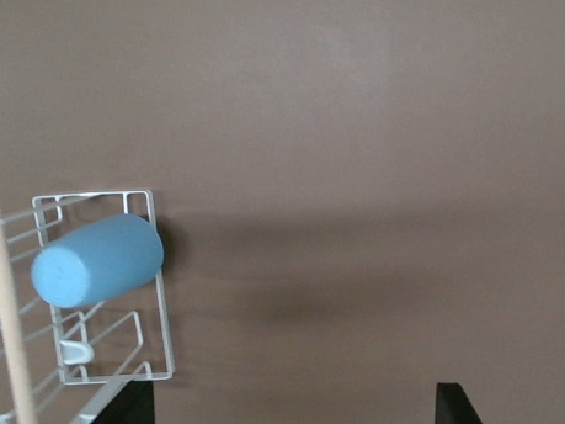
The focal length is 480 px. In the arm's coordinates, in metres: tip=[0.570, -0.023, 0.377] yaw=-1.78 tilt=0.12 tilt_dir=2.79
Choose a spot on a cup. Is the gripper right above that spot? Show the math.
Cup: at (99, 259)
Going straight down, the gripper lands at: (324, 194)
Offset right in the image ≈ -0.198 m
Offset up in the image ≈ -0.031 m
Image right, in the arm's axes = (cos(yaw), sin(yaw)) = (cos(-1.78), sin(-1.78)) = (-0.208, -0.978)
Image up, in the arm's axes = (-sin(yaw), cos(yaw)) = (0.978, -0.208)
Move = offset right × image right + offset up × image up = -0.198 × (-0.208, -0.978) + (-0.031) × (0.978, -0.208) = (0.011, 0.200) m
Target = tip + move = (0.570, -0.023) + (0.011, 0.200) = (0.581, 0.177) m
Length of the move = √(0.011² + 0.200²) = 0.200 m
Lined up (within 0.02 m)? 0.200 ≥ 0.02, so no
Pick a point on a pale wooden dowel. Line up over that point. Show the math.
Pale wooden dowel: at (10, 328)
Going straight down, the gripper lands at: (324, 194)
Offset right in the image ≈ -0.238 m
Offset up in the image ≈ -0.064 m
Image right, in the arm's axes = (cos(yaw), sin(yaw)) = (cos(-1.78), sin(-1.78)) = (-0.208, -0.978)
Image up, in the arm's axes = (-sin(yaw), cos(yaw)) = (0.978, -0.208)
Move = offset right × image right + offset up × image up = -0.238 × (-0.208, -0.978) + (-0.064) × (0.978, -0.208) = (-0.013, 0.246) m
Target = tip + move = (0.570, -0.023) + (-0.013, 0.246) = (0.557, 0.223) m
Length of the move = √((-0.013)² + 0.246²) = 0.246 m
Lined up already (within 0.02 m)? 0.246 ≥ 0.02, so no
